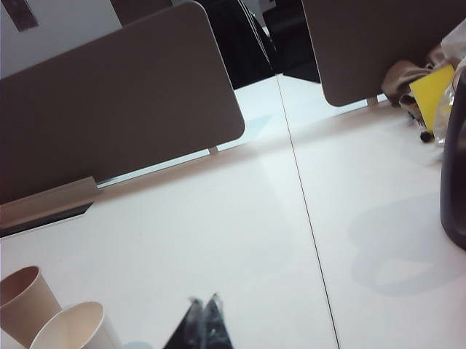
the cup near (30, 305) left/right from fingers: 23.8cm to the left.
Image up/down needed from the tool axis for the cup near (30, 305): Down.
the cup near (30, 305) distance along gripper axis: 18.4cm.
